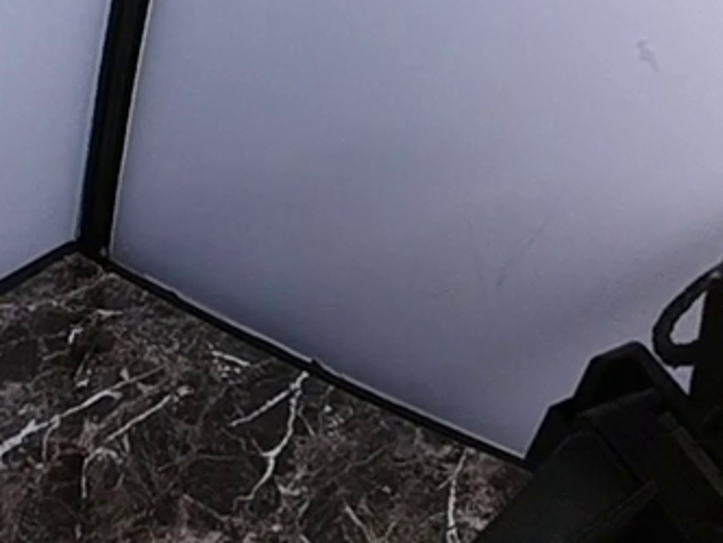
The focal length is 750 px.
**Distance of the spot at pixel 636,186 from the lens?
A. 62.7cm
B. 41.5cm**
A.

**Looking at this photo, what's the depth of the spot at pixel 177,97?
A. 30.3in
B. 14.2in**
A.

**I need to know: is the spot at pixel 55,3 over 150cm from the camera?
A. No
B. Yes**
A.

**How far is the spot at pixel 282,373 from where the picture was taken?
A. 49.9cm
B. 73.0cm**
B.

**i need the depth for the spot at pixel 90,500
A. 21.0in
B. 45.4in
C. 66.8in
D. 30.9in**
A.

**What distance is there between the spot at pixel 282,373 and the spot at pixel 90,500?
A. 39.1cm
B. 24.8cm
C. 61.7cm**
B.

